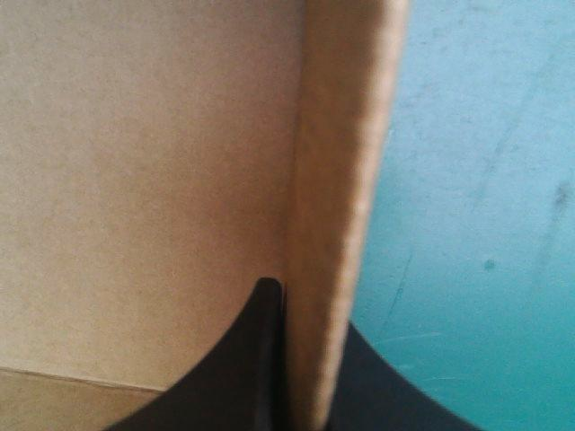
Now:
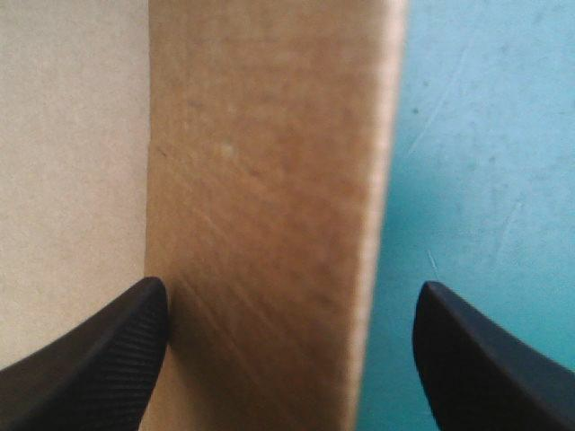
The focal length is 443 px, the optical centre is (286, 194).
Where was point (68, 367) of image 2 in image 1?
on the gripper
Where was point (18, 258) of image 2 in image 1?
out of view
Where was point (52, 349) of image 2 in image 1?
on the gripper
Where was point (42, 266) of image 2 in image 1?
out of view
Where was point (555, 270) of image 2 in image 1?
[429, 191]
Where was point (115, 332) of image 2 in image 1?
on the gripper
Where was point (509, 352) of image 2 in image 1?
on the gripper
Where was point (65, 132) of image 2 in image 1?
out of view
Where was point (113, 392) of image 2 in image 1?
on the gripper
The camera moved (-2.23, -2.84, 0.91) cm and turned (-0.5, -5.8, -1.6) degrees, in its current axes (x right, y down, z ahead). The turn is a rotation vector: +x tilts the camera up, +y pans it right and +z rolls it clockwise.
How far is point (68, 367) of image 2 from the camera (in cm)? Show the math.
In image 1: it moves with the camera, so can't triangulate
Depth: about 7.6 cm
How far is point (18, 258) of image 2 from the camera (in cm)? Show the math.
In image 1: out of view, so can't triangulate
Depth: about 18.3 cm
